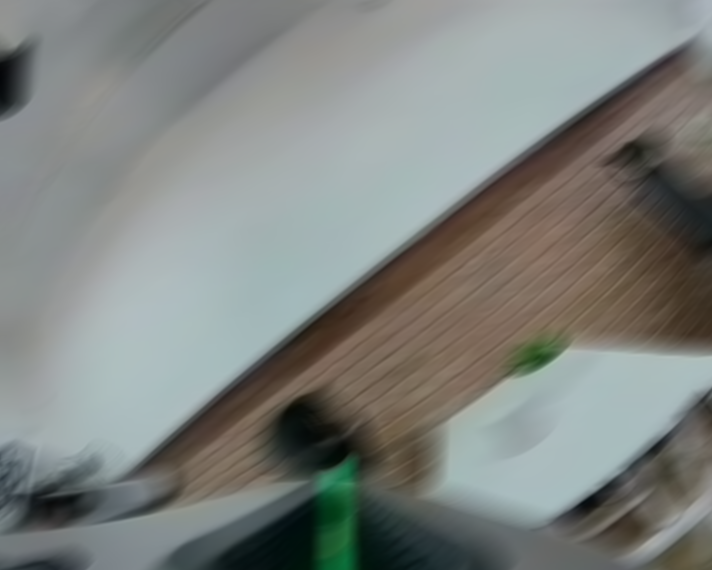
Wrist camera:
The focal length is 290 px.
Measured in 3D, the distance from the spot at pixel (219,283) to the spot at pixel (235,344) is 32 cm.
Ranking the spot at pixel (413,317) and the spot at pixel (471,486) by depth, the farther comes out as the spot at pixel (413,317).
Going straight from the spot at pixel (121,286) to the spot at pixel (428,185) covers 183 cm.
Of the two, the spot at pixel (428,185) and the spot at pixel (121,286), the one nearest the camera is the spot at pixel (428,185).
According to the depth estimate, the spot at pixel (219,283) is 134 cm from the camera.
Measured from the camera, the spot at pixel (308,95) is 148 cm away.
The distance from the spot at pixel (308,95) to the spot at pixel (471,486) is 183 cm.
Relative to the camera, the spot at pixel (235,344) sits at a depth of 125 cm.
